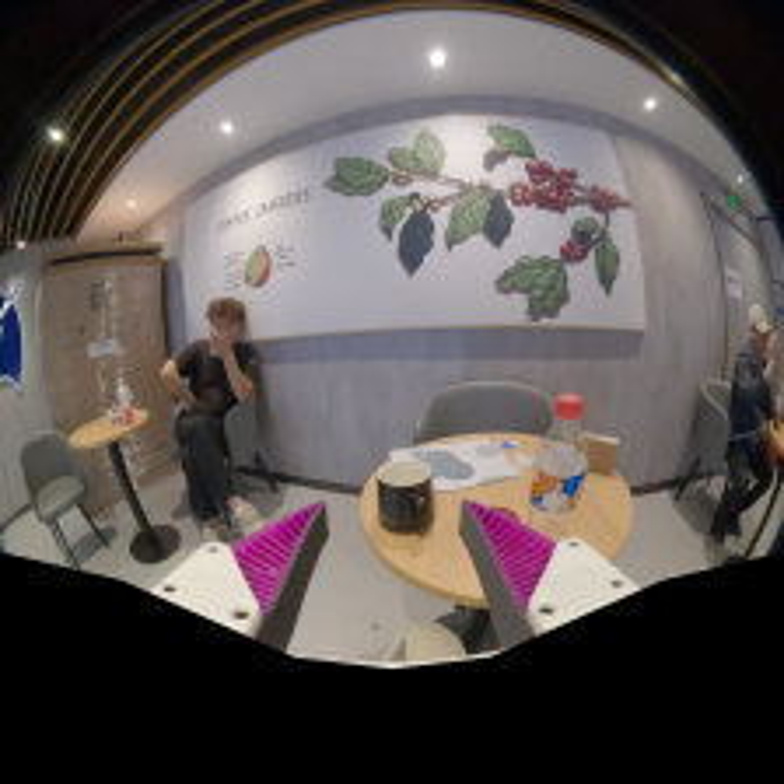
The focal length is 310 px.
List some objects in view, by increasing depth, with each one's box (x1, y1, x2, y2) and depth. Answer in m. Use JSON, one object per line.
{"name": "plastic bottle with red cap", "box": [532, 396, 588, 514], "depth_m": 0.275}
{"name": "small round wooden table", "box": [360, 434, 634, 609], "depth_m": 0.393}
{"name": "black mug", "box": [378, 462, 434, 532], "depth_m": 0.441}
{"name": "small brown box", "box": [584, 434, 620, 476], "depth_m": 0.538}
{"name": "white paper sheet", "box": [388, 441, 522, 494], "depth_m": 0.671}
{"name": "gray chair", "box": [413, 382, 553, 444], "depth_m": 1.280}
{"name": "gray chair", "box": [172, 392, 276, 494], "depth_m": 1.545}

